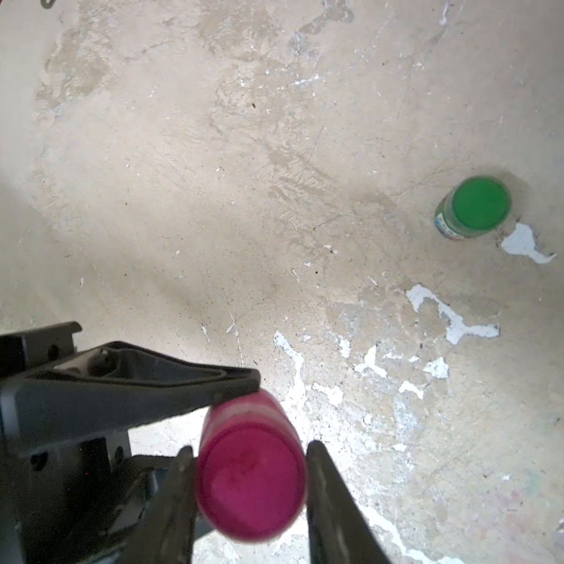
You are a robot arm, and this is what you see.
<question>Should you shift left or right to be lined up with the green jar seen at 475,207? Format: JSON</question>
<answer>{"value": "right"}</answer>
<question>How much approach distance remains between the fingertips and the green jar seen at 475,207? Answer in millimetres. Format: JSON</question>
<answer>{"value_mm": 132}</answer>
